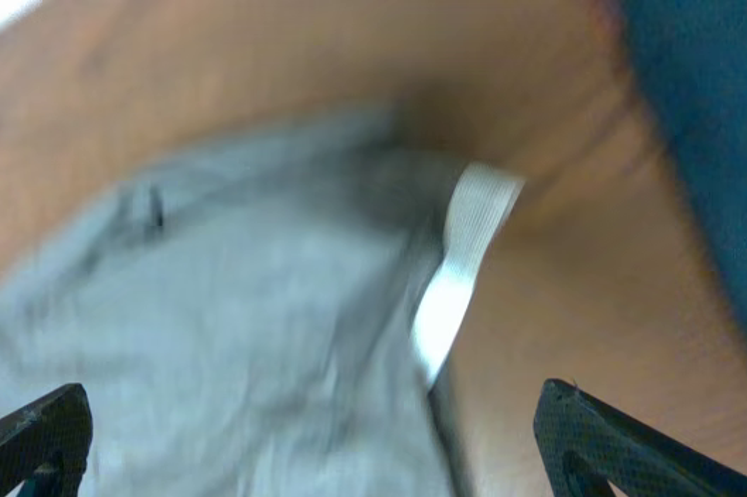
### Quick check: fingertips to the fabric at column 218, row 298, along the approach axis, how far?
17.7 cm.

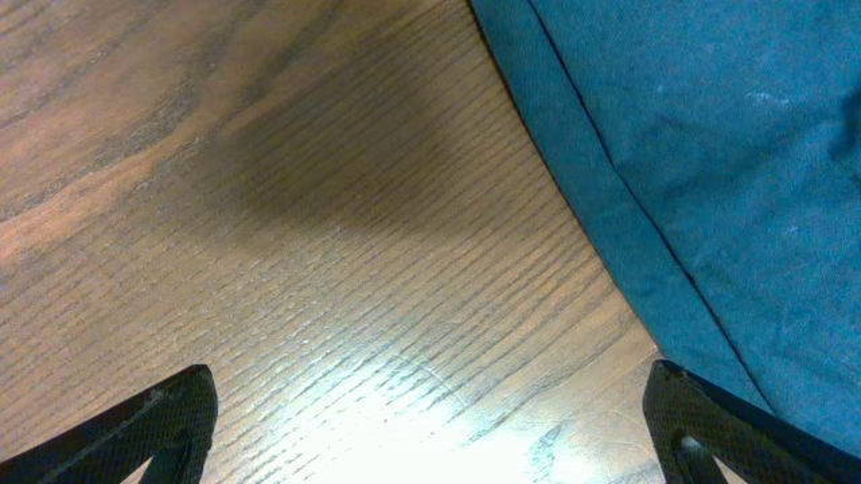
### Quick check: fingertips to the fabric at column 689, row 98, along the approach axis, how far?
11.8 cm.

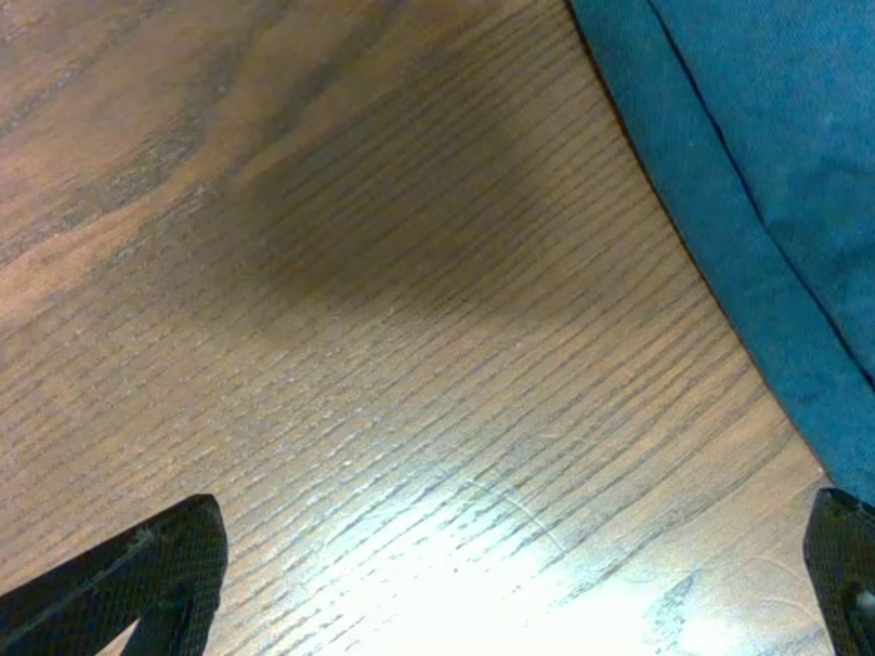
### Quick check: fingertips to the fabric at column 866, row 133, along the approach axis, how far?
11.8 cm.

